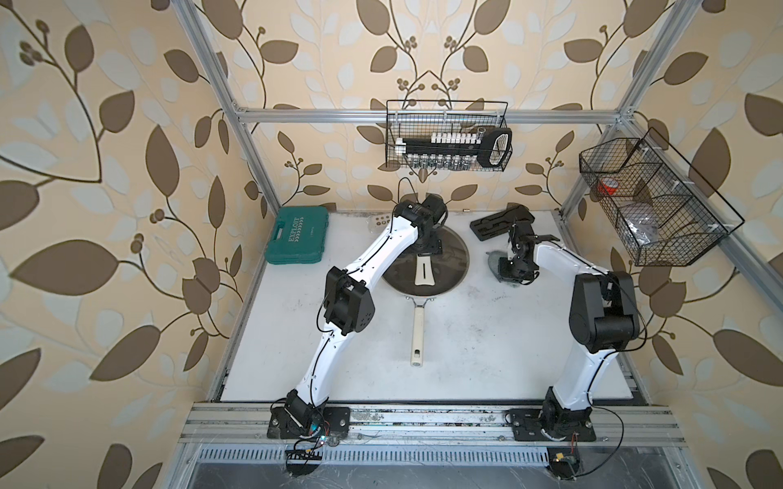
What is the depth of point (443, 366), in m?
0.850
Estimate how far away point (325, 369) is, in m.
0.629
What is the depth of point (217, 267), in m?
0.879
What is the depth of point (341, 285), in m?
0.616
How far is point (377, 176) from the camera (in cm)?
112.1
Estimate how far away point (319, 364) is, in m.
0.634
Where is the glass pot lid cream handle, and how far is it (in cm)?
(419, 275), 87.0 cm
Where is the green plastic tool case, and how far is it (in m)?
(301, 233), 1.092 m
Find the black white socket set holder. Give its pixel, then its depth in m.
(443, 151), 0.872 m
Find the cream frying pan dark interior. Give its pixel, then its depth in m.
(419, 297), 0.910 m
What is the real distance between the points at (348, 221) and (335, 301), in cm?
65.9
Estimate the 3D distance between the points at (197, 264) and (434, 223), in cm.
63.0
